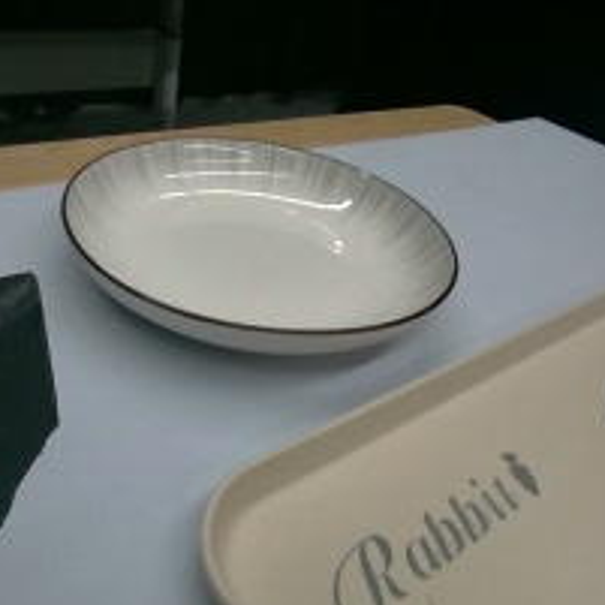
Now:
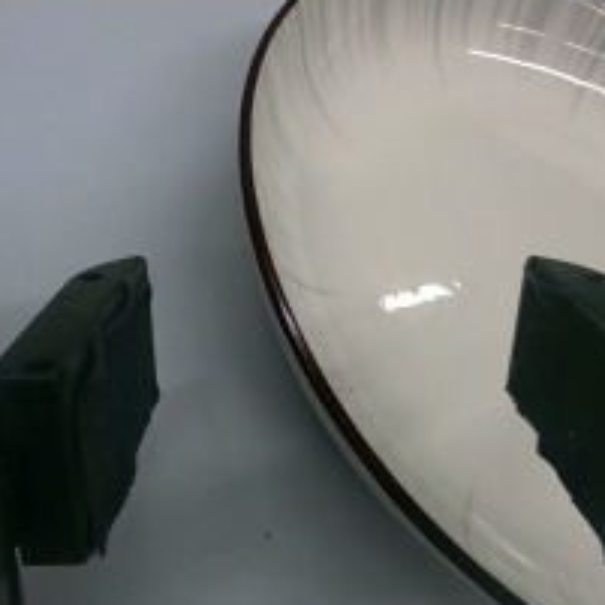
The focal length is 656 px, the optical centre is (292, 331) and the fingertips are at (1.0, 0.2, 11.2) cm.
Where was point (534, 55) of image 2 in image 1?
[237, 184]
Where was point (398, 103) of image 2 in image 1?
[163, 219]
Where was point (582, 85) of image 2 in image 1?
[265, 195]
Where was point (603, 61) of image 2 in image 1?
[274, 177]
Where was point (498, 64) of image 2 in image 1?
[218, 192]
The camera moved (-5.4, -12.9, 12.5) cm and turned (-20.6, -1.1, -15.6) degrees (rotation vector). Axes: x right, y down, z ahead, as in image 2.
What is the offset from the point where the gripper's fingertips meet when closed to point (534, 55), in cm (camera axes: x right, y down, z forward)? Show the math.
Same point in image 1: (237, 184)
Lens distortion: small
With the camera's turn undone = (237, 184) rotated by (20.6, 1.1, 15.6) degrees = (326, -105)
Disparity in x = 326 - 534 = -208 px
Pixels from centre = 326 - 292 = 34 px
Depth = (focal length · move right - pixels from centre · move ahead) / disparity = (656 · (-5.4) - 34 · 12.5) / (-208) = (-3542.4 - 425) / (-208) = -3967.4 / (-208) = 19.1 cm
Right of the camera = (x - centre x) · depth / focal length = (534 - 292) · 19.1 / 656 = 7.0 cm
Down from the camera = (y - centre y) · depth / focal length = (55 - 331) · 19.1 / 656 = -8.0 cm
Offset = (right, down, depth) - fingertips = (7.0, -8.0, 19.1) - (1.0, 0.2, 11.2) = (6.0, -8.2, 7.9) cm
Is that point where the fingertips would close? no
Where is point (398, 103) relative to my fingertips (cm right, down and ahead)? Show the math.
Same point in image 1: (163, 219)
Lens distortion: small
With the camera's turn undone = (163, 219) rotated by (20.6, 1.1, 15.6) degrees = (233, -84)
Disparity in y = -84 - 103 = -187 px
Pixels from centre = -84 - 331 = -415 px
Depth = (focal length · move down - pixels from centre · move ahead) / disparity = (656 · (-12.9) - (-415) · 12.5) / (-187) = (-8462.4 - (-5187.5)) / (-187) = -3274.9 / (-187) = 17.5 cm
Right of the camera = (x - centre x) · depth / focal length = (398 - 292) · 17.5 / 656 = 2.8 cm
Down from the camera = (y - centre y) · depth / focal length = (103 - 331) · 17.5 / 656 = -6.1 cm
Offset = (right, down, depth) - fingertips = (2.8, -6.1, 17.5) - (1.0, 0.2, 11.2) = (1.8, -6.3, 6.3) cm
Is that point where the fingertips would close? no
